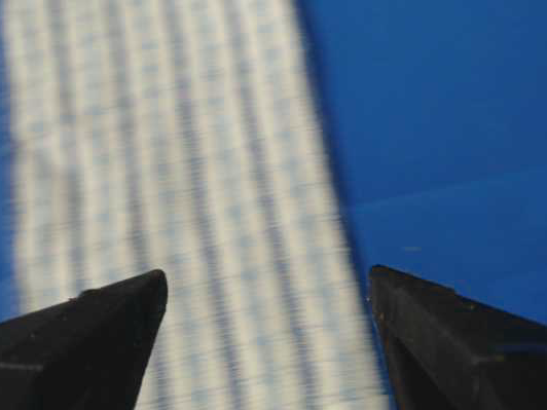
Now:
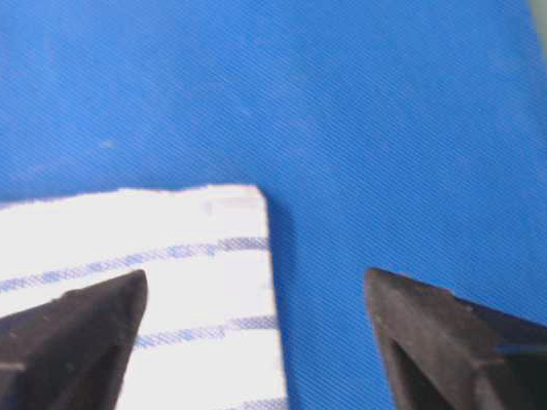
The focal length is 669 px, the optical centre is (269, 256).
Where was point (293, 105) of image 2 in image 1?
out of view
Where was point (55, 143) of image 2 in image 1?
out of view
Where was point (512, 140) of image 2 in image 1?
out of view
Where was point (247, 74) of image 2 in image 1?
out of view
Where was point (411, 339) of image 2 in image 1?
on the gripper
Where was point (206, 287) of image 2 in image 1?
out of view
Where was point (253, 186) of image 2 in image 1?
out of view
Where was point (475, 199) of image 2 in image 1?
out of view
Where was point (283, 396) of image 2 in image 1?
out of view
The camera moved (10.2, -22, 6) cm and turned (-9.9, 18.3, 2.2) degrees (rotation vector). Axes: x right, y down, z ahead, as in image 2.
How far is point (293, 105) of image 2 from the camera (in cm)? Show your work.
Match in image 1: out of view, so can't triangulate
Depth by eye ≈ 24.8 cm
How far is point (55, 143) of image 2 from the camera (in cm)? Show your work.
Match in image 1: out of view, so can't triangulate
Depth by eye ≈ 23.4 cm
